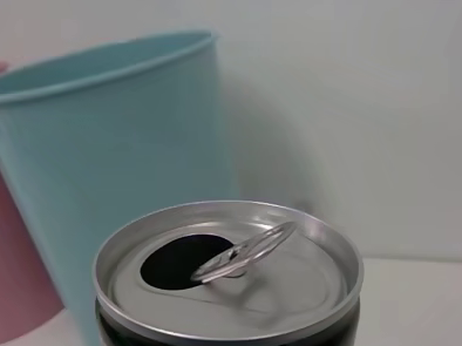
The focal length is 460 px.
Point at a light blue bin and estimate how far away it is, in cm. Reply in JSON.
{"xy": [76, 153], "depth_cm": 24.4}
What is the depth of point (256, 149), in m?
0.419
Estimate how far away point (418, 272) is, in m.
0.395
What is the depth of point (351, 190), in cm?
40.4
